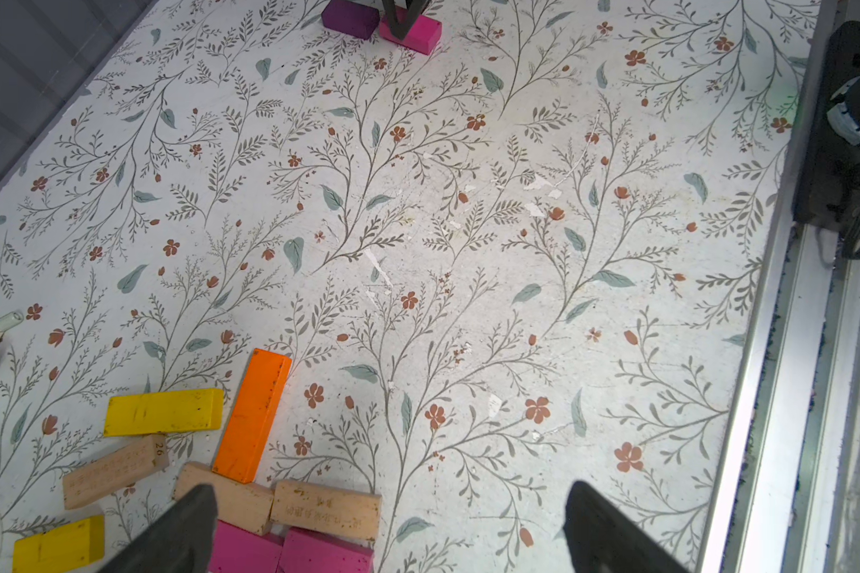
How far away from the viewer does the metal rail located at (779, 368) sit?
About 24.5cm.
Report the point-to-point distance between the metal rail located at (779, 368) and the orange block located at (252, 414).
About 37.6cm.
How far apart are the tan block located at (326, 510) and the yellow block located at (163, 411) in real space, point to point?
About 14.6cm.
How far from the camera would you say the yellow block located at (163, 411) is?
About 27.5cm.
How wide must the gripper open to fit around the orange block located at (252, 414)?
About 3.3cm.
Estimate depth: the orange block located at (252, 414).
About 26.8cm.
